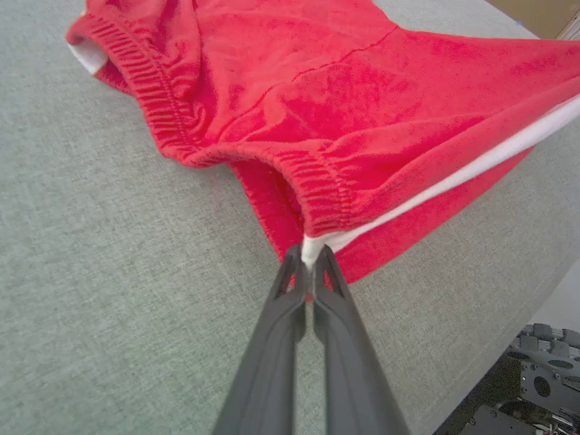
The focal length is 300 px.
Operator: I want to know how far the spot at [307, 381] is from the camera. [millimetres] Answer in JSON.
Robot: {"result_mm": 124}
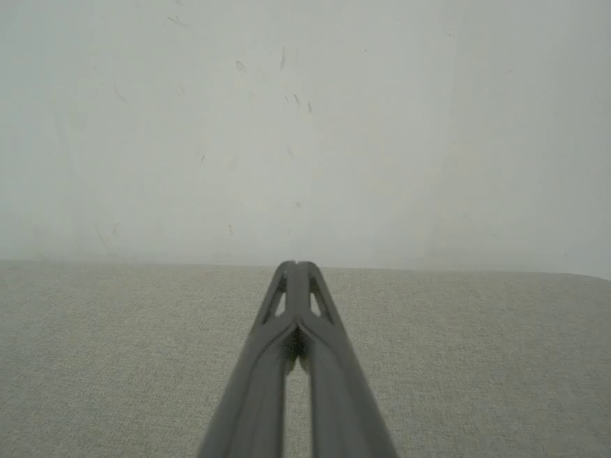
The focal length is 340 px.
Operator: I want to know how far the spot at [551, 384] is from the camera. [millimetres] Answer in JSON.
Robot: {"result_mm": 267}
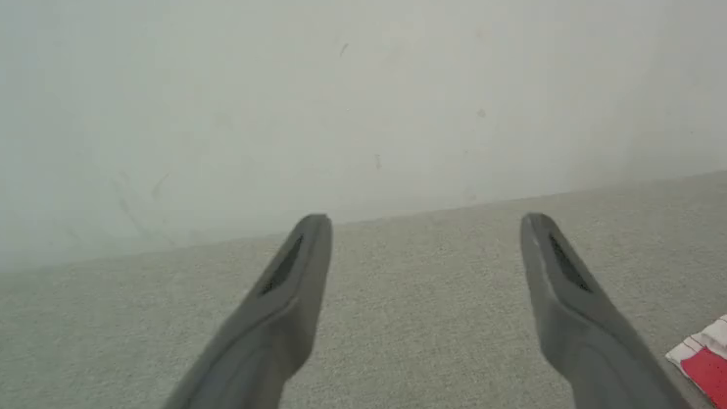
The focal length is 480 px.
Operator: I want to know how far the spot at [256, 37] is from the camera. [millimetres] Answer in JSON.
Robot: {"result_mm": 444}
